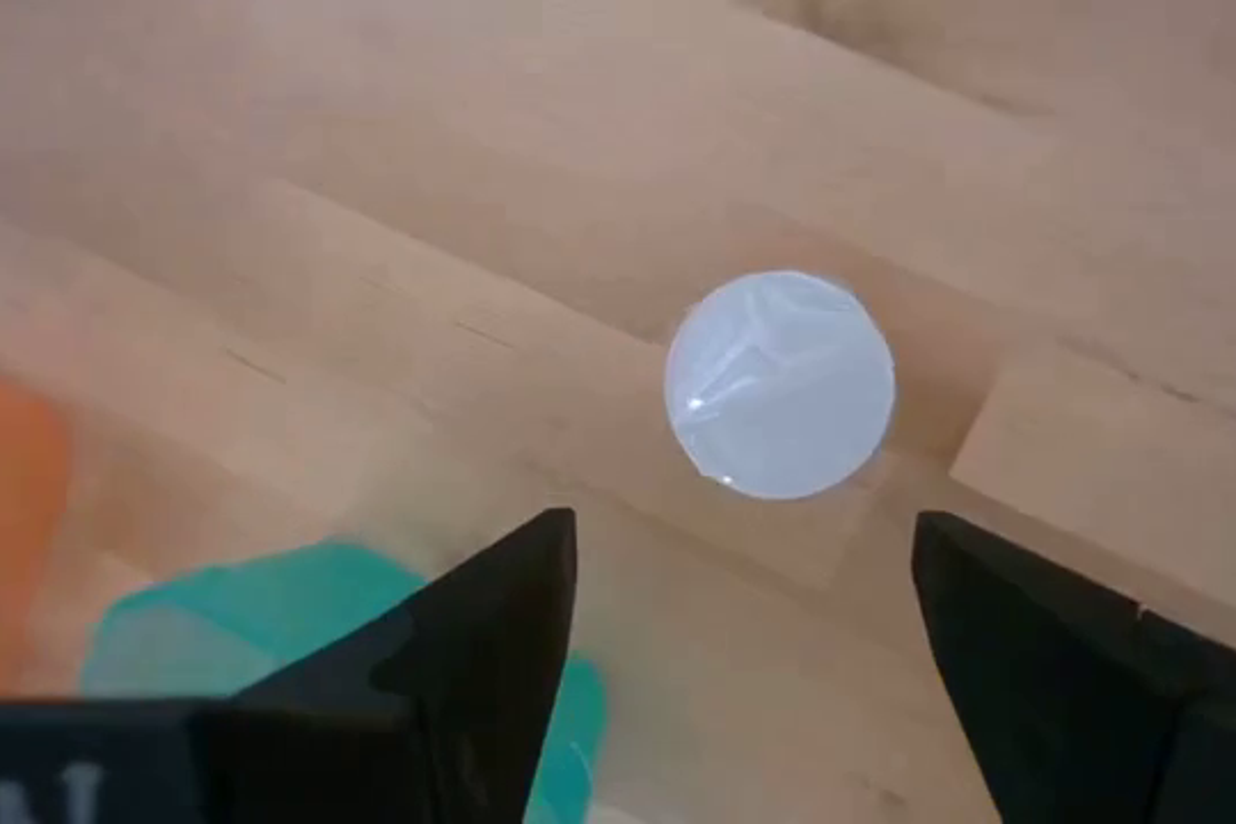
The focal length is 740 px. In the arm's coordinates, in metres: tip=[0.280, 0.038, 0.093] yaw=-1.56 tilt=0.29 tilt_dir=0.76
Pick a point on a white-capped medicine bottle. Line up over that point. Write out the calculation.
White-capped medicine bottle: at (779, 383)
Going straight down, the gripper lands at: (778, 473)
Gap right in the picture ~ -0.001 m
Gap up in the picture ~ 0.018 m
Picture right, in the arm's axes = (cos(yaw), sin(yaw)) = (cos(-1.56), sin(-1.56)) = (0.011, -1.000)
Picture up, in the arm's axes = (-sin(yaw), cos(yaw)) = (1.000, 0.011)
Move = gap right * picture right + gap up * picture up = -0.001 * (0.011, -1.000) + 0.018 * (1.000, 0.011) = (0.018, 0.001) m
Goal = tip + move = (0.280, 0.038) + (0.018, 0.001) = (0.298, 0.039) m
Length of the move = sqrt(0.018**2 + 0.001**2) = 0.018 m
Lined up already (within 0.02 m)? 0.018 < 0.02, so yes
